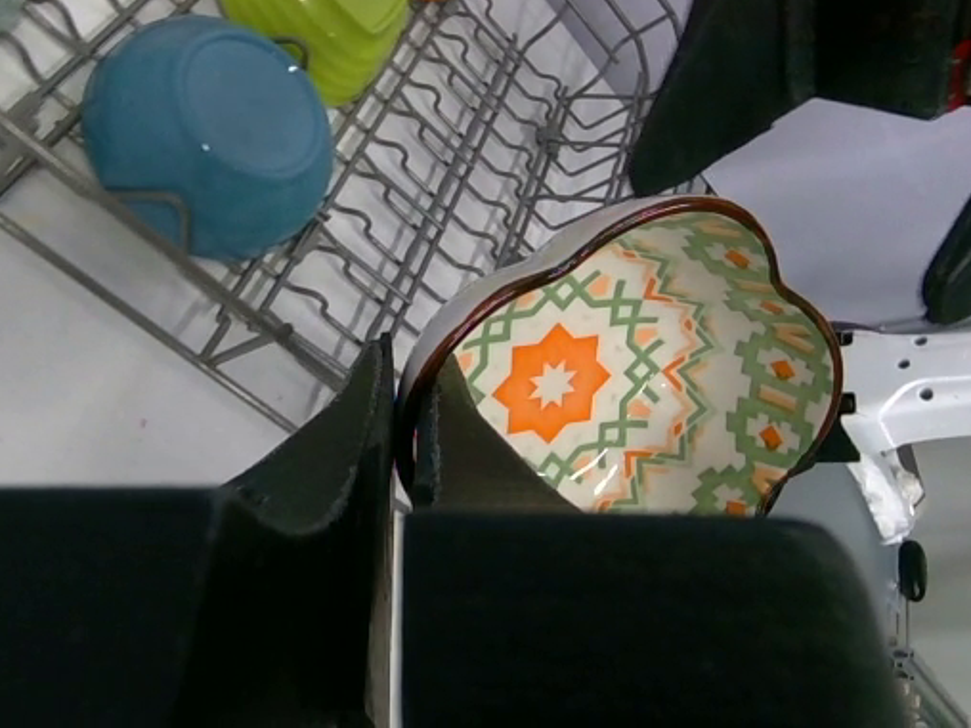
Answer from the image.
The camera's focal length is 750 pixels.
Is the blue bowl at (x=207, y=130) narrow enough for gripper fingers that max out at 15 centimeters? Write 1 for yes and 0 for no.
1
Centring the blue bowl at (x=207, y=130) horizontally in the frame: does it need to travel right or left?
Right.
